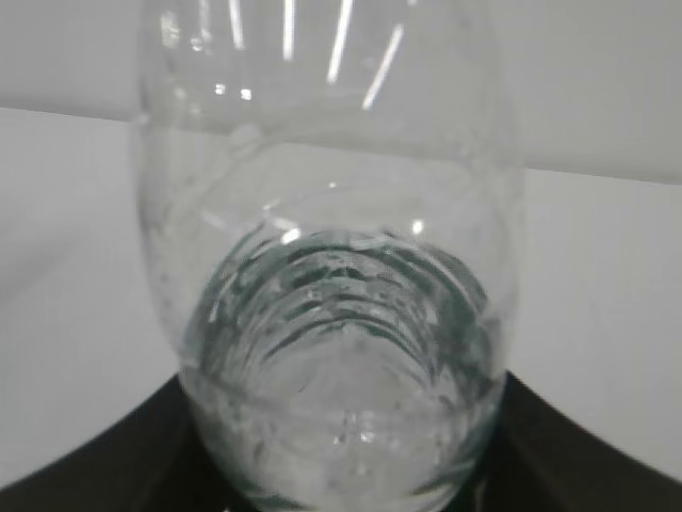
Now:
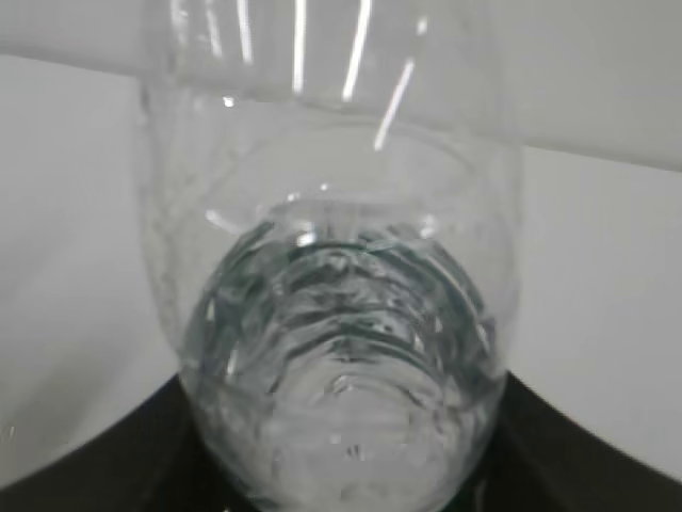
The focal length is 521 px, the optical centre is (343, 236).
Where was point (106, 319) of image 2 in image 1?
[112, 372]
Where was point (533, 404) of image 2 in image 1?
on the gripper
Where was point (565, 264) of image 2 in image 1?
[652, 295]
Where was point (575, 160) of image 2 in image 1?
[646, 182]
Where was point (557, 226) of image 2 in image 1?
[636, 254]
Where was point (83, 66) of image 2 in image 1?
[115, 119]
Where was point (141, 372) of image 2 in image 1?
hidden
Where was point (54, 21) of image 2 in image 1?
[86, 75]
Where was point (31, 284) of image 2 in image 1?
[35, 335]
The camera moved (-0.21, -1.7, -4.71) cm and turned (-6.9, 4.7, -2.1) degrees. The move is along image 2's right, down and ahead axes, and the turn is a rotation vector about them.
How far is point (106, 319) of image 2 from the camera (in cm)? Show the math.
Match in image 1: (112, 372)
Lens distortion: small
With the camera's turn undone = (112, 372) rotated by (6.9, -4.7, 2.1) degrees = (61, 301)
Parallax in x = 61 - 106 = -45 px
Pixels from centre = 61 - 343 = -282 px
Depth = (focal length * move right - pixels from centre * move ahead) / parallax = (521 * (-0.21) - (-282) * (-4.71)) / (-45) = (-109.41 - 1328.22) / (-45) = -1437.63 / (-45) = 31.9 cm
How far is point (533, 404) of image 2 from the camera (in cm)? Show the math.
Match in image 1: it moves with the camera, so can't triangulate
Estimated depth ~ 8.5 cm
